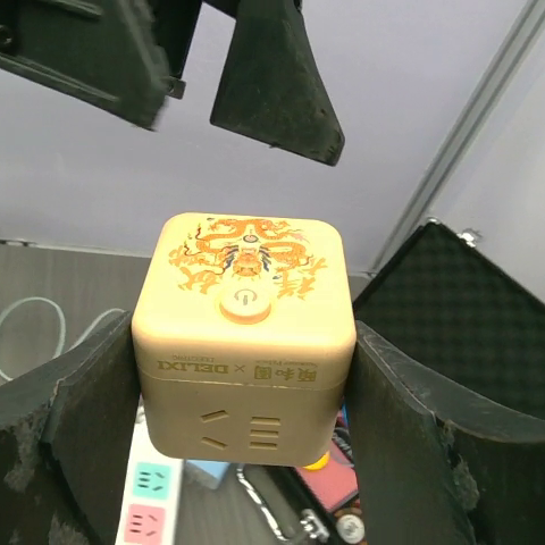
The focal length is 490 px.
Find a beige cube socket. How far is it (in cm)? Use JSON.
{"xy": [242, 326], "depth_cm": 12.0}
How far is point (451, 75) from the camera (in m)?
0.737
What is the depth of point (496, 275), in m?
0.604
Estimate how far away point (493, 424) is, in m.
0.070
